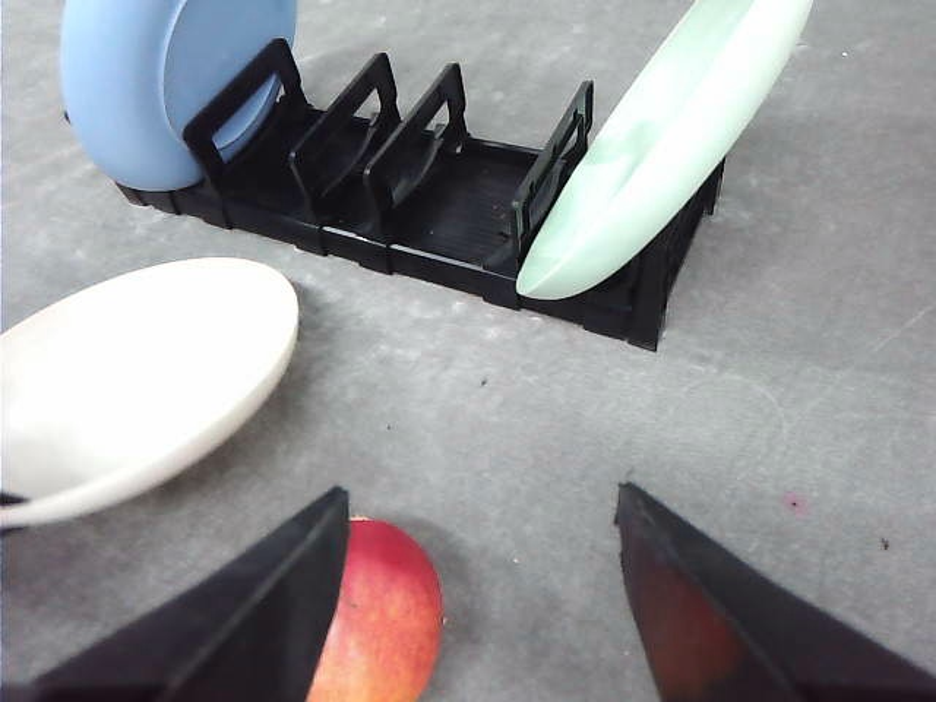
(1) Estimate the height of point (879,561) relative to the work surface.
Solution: Its height is 0.0 cm.
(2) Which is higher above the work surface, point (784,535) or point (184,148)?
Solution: It's point (184,148).
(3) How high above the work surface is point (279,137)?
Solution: Its height is 2.0 cm.
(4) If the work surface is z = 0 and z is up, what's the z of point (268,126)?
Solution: Its height is 2.9 cm.
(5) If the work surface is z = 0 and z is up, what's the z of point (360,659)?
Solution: It's 6.2 cm up.
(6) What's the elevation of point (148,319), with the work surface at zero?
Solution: Its height is 1.6 cm.
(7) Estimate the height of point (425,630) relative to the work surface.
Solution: Its height is 4.8 cm.
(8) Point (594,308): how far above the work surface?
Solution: Its height is 1.6 cm.
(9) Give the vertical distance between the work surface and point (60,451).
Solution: Its height is 1.6 cm.
